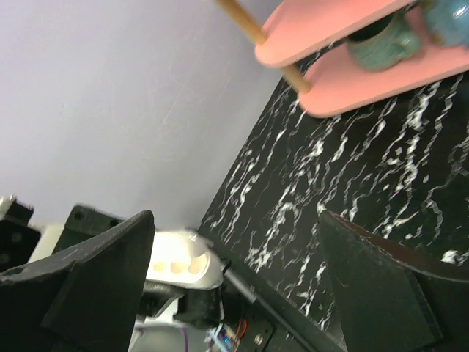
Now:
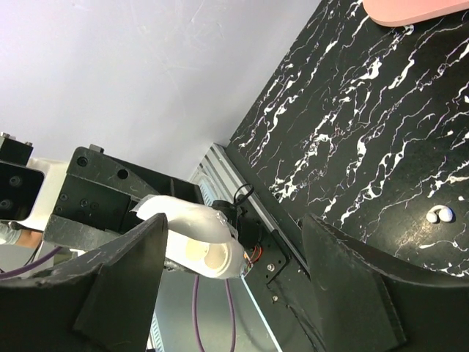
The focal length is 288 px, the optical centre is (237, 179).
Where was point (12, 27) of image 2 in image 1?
[2, 131]
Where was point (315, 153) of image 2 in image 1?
[282, 221]
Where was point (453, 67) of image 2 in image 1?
[374, 141]
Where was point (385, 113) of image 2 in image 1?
[334, 179]
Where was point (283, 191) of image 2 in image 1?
[259, 260]
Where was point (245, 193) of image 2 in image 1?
[222, 268]
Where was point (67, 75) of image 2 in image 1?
[47, 171]
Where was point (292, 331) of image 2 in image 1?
out of view
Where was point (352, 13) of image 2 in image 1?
[292, 111]
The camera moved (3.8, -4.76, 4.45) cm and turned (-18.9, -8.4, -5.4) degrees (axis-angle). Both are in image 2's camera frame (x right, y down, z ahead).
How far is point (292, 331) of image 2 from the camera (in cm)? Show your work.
In image 1: out of view, so can't triangulate
Depth: about 47.6 cm
